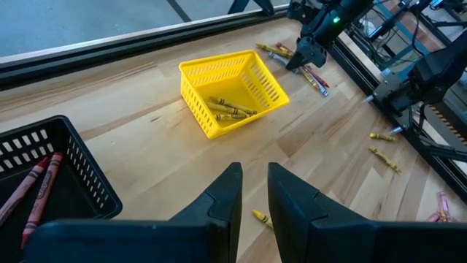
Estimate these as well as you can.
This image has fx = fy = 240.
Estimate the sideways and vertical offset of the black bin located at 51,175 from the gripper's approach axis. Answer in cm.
Left by 19.8 centimeters, then down by 6.6 centimeters.
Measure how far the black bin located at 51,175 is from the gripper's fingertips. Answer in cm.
Around 23.7 centimeters.
